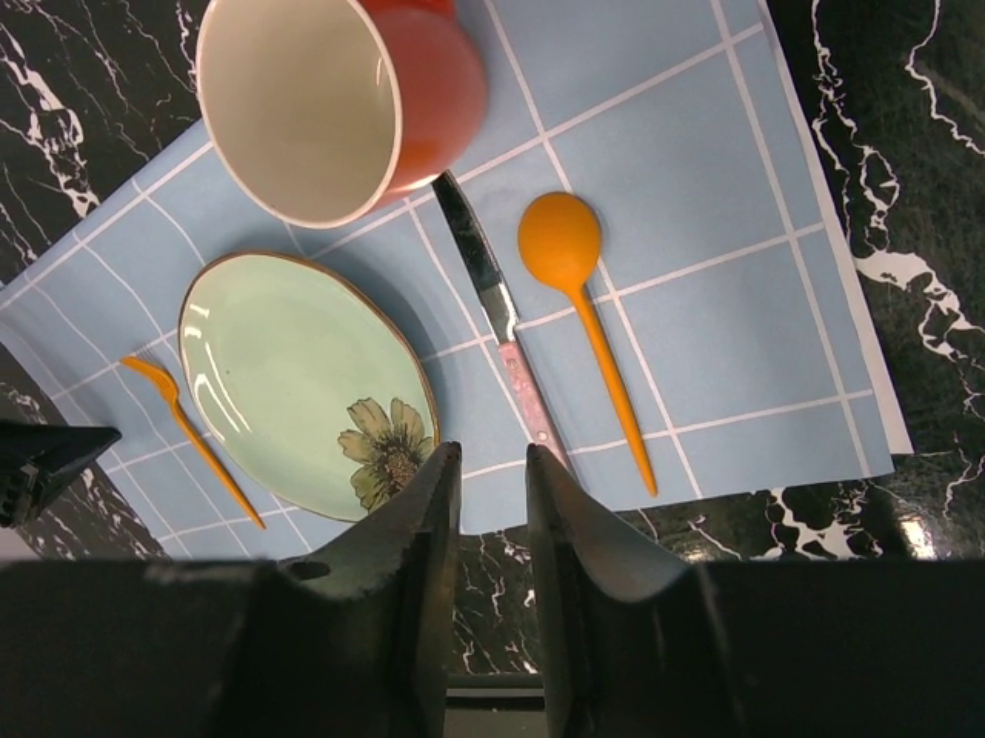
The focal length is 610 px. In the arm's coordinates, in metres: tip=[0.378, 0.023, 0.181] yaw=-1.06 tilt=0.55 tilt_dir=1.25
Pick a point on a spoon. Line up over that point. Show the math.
Spoon: pixel (559, 234)
Where the gripper would land: (631, 265)
Error right in the picture: about -0.032 m
Error up in the picture: about 0.014 m
Picture right, in the arm's axes = (cos(yaw), sin(yaw)) = (cos(-1.06), sin(-1.06)) = (0.489, -0.872)
Picture up, in the arm's axes = (-sin(yaw), cos(yaw)) = (0.872, 0.489)
Move = error right * picture right + error up * picture up = -0.032 * (0.489, -0.872) + 0.014 * (0.872, 0.489) = (-0.003, 0.035) m
Goal = tip + move = (0.378, 0.023) + (-0.003, 0.035) = (0.375, 0.058) m
Length of the move = sqrt((-0.003)^2 + 0.035^2) = 0.035 m
Already lined up (within 0.02 m)? 0.035 >= 0.02, so no
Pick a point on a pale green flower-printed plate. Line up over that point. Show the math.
Pale green flower-printed plate: pixel (310, 385)
Where the gripper would land: (631, 265)
Error right in the picture: about -0.202 m
Error up in the picture: about -0.101 m
Picture right, in the arm's axes = (cos(yaw), sin(yaw)) = (cos(-1.06), sin(-1.06)) = (0.489, -0.872)
Picture up, in the arm's axes = (-sin(yaw), cos(yaw)) = (0.872, 0.489)
Move = error right * picture right + error up * picture up = -0.202 * (0.489, -0.872) + (-0.101) * (0.872, 0.489) = (-0.187, 0.127) m
Goal = tip + move = (0.378, 0.023) + (-0.187, 0.127) = (0.191, 0.150) m
Length of the move = sqrt((-0.187)^2 + 0.127^2) = 0.226 m
Already lined up (within 0.02 m)? 0.226 >= 0.02, so no
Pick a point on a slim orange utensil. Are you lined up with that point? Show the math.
Slim orange utensil: pixel (162, 380)
Where the gripper would land: (631, 265)
Error right in the picture: about -0.353 m
Error up in the picture: about -0.128 m
Picture right, in the arm's axes = (cos(yaw), sin(yaw)) = (cos(-1.06), sin(-1.06)) = (0.489, -0.872)
Picture up, in the arm's axes = (-sin(yaw), cos(yaw)) = (0.872, 0.489)
Move = error right * picture right + error up * picture up = -0.353 * (0.489, -0.872) + (-0.128) * (0.872, 0.489) = (-0.284, 0.245) m
Goal = tip + move = (0.378, 0.023) + (-0.284, 0.245) = (0.094, 0.268) m
Length of the move = sqrt((-0.284)^2 + 0.245^2) = 0.375 m
Lined up (within 0.02 m)? 0.375 >= 0.02, so no
